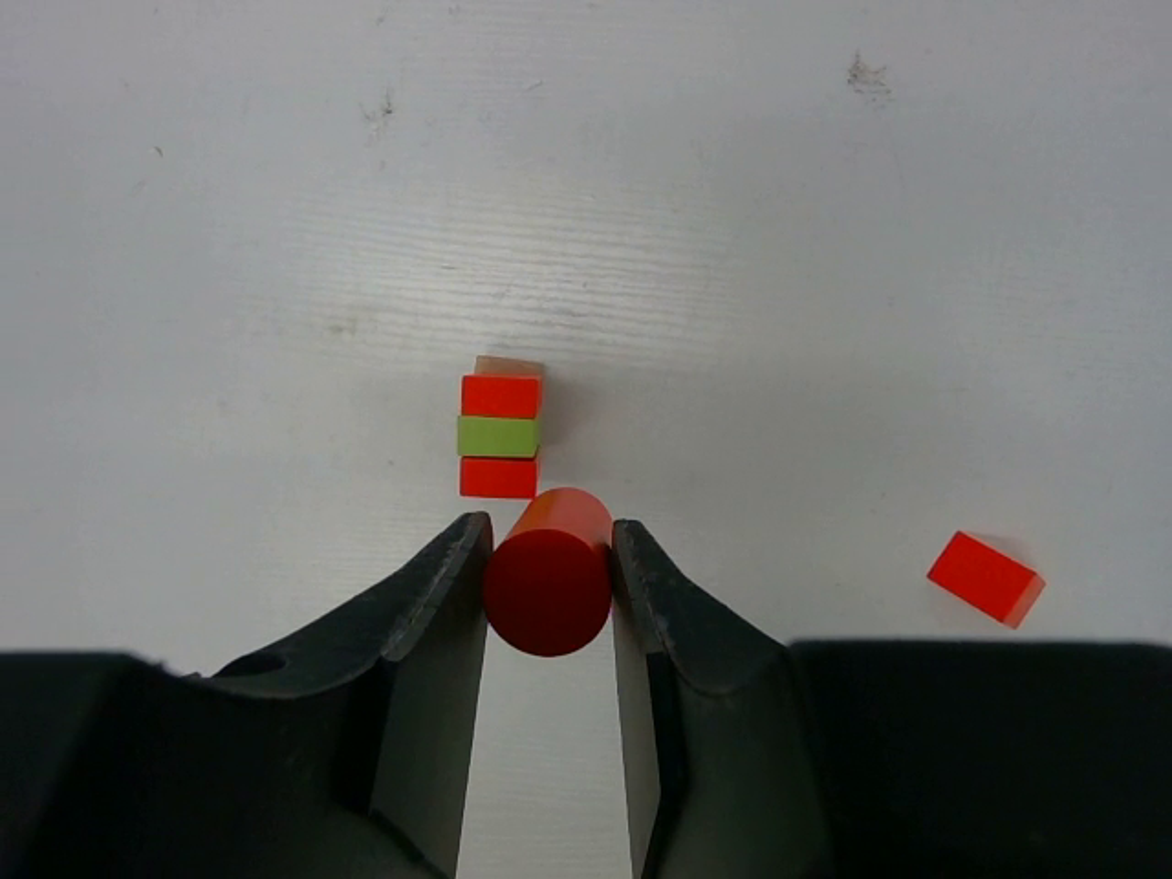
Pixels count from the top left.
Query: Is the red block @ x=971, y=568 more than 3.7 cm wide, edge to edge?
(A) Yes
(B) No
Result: B
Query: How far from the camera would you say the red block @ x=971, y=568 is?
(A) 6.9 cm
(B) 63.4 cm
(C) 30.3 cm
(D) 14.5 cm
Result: C
